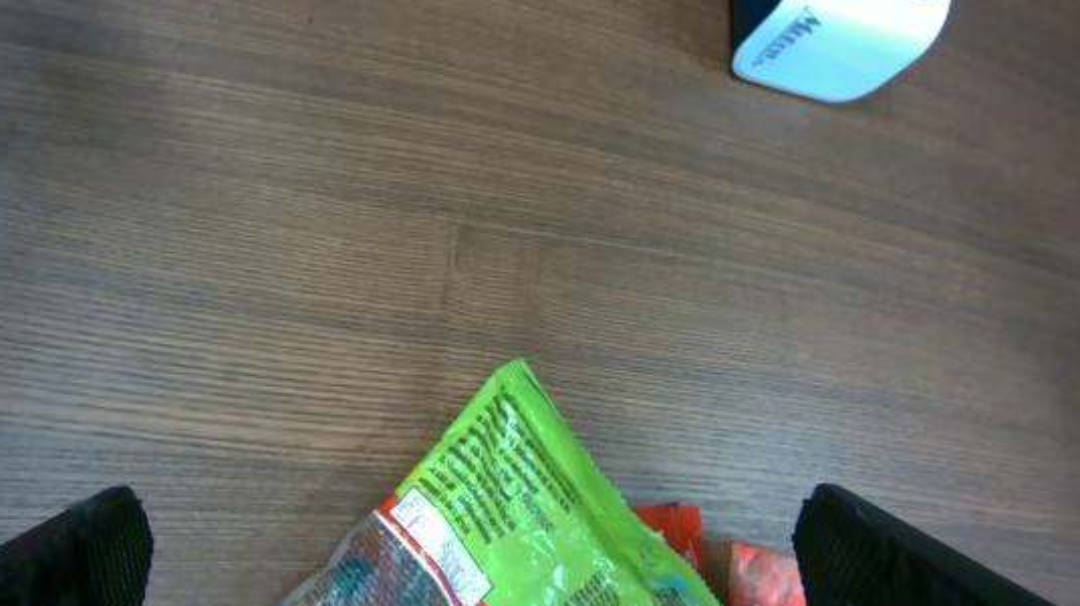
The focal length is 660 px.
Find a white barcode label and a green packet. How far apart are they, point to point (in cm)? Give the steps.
White barcode label: at (416, 512), depth ≈ 21.6 cm
Green packet: at (504, 560), depth ≈ 22.6 cm
Gap across the image ≈ 3.6 cm
Depth gap = 22.6 - 21.6 = 1.0 cm
Straight-line distance = √(gap across the image² + depth gap²) = √(3.6² + 1.0²) = 3.7 cm
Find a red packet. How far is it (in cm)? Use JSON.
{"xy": [768, 600], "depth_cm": 24.9}
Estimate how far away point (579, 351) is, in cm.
28.0
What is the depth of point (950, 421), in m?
0.338
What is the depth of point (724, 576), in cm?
28.0
